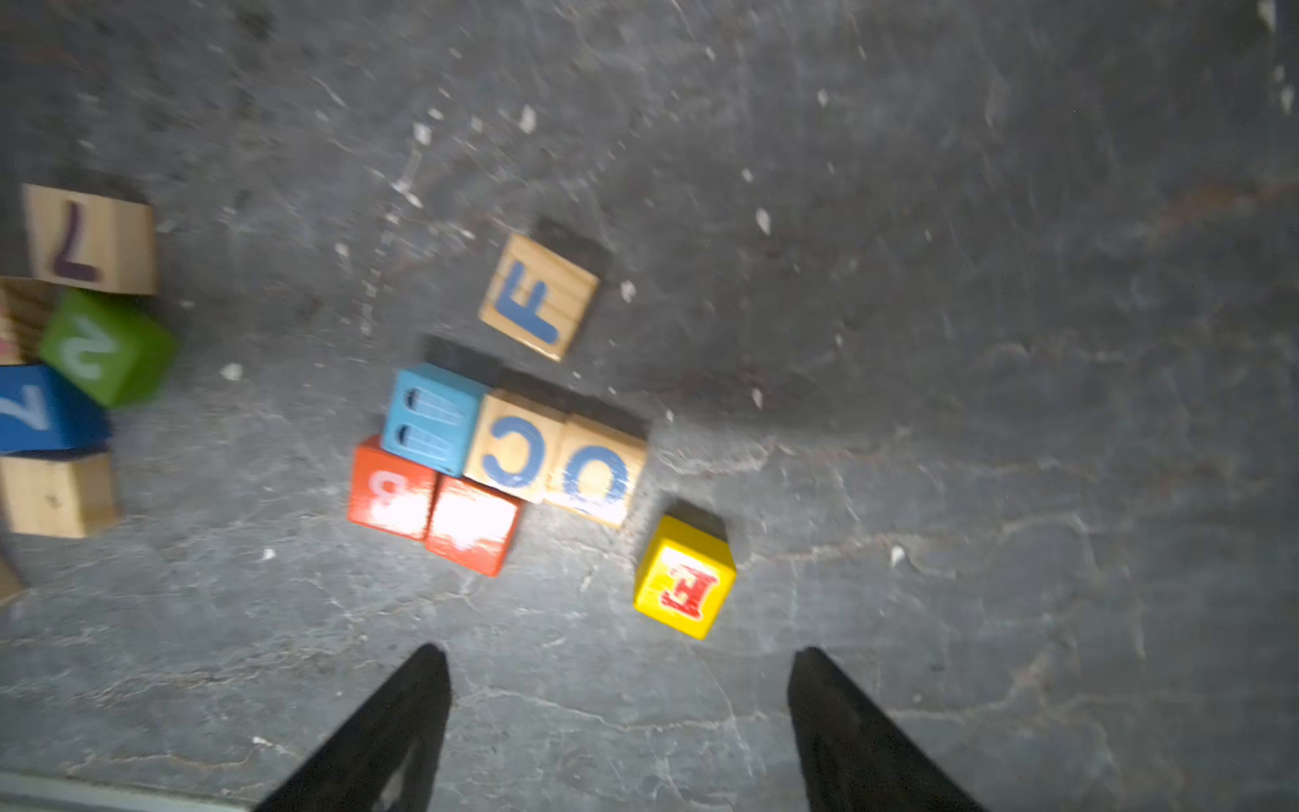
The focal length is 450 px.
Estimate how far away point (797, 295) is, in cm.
15.8
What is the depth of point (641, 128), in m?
0.151
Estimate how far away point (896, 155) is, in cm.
14.8
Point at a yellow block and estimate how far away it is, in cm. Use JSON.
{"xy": [687, 565], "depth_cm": 16.0}
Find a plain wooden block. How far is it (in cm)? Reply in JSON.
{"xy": [521, 427], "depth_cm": 15.9}
